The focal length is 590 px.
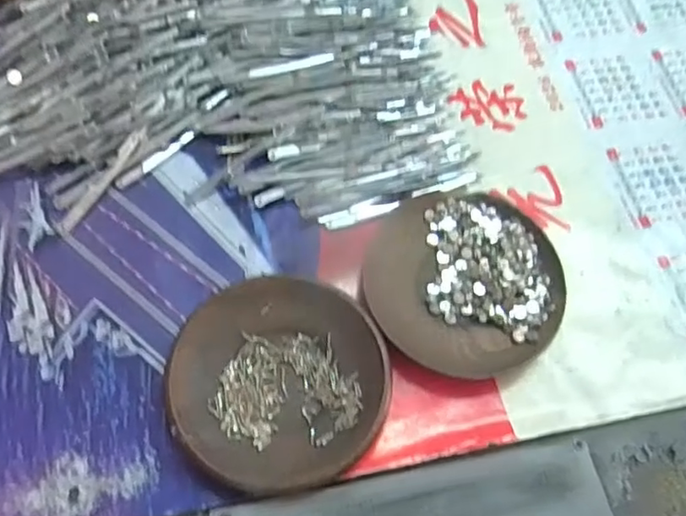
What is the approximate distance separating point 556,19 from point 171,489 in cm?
42.7

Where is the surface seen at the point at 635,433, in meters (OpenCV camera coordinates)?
(0.160, 0.096, 0.325)

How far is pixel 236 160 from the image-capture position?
37.8 centimetres

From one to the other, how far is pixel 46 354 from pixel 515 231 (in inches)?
10.92

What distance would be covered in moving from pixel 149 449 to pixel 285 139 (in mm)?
198

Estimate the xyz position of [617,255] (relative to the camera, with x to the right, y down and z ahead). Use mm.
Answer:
(174, -1, 376)

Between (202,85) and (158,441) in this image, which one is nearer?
(158,441)

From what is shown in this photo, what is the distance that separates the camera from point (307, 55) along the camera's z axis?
380mm

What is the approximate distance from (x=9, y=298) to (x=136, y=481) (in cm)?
13.1

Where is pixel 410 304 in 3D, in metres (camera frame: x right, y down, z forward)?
(0.039, 0.027, 0.344)

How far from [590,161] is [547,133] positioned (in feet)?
0.117

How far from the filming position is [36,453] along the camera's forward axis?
301 mm

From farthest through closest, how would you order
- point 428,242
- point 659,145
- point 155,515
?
1. point 659,145
2. point 428,242
3. point 155,515

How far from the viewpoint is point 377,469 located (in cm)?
30.3

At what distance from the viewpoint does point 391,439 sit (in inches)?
12.29

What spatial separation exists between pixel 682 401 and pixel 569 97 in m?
0.221

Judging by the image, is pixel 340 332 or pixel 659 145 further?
pixel 659 145

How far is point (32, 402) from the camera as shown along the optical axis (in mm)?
313

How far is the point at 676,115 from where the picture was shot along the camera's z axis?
432mm

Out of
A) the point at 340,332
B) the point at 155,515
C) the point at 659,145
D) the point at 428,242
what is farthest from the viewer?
the point at 659,145

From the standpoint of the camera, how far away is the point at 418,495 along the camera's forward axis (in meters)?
0.303

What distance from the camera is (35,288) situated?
1.119ft

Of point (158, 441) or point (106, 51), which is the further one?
point (106, 51)
